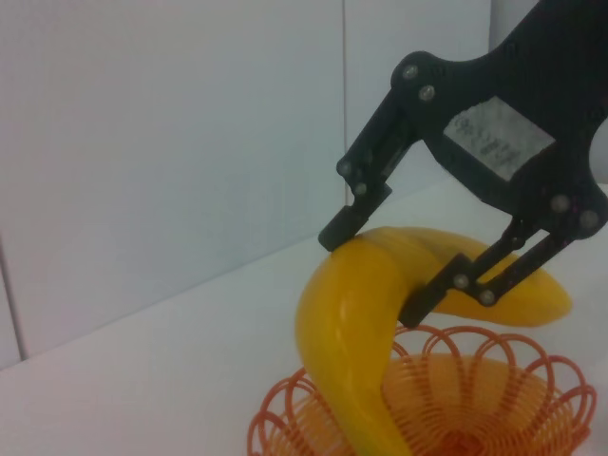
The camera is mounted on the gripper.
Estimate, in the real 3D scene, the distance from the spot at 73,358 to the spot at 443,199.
~49.8 centimetres
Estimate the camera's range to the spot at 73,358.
The spot at 73,358 sits about 41.8 centimetres away.
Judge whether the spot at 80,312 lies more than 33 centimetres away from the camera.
yes
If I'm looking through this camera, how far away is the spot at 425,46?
That's 72.1 centimetres.
